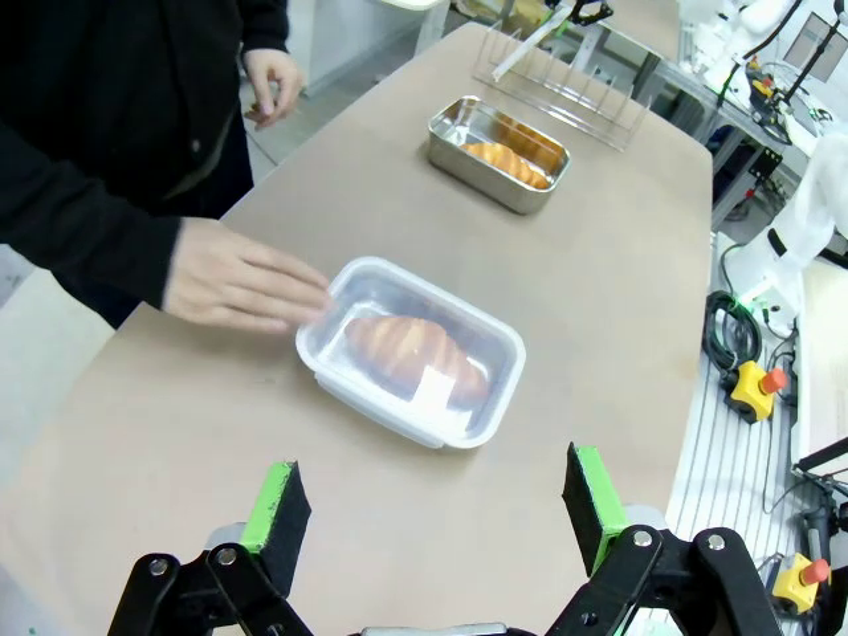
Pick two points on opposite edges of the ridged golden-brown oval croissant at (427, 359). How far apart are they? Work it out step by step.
Real size ≈ 13.0 cm
Edges: (348, 341), (480, 372)
Apparent size = sqrt((480 - 348)^2 + (372 - 341)^2) = 136 px
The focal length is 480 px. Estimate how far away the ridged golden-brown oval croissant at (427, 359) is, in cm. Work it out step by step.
Depth = focal length * real size / apparent size = 480 * 13.0 / 136 = 45.9 cm
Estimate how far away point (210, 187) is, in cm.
61.8
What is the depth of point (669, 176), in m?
0.766
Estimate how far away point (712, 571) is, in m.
0.080
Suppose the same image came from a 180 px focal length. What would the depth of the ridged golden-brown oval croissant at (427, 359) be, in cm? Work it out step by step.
Depth = focal length * real size / apparent size = 180 * 13.0 / 136 = 17.2 cm
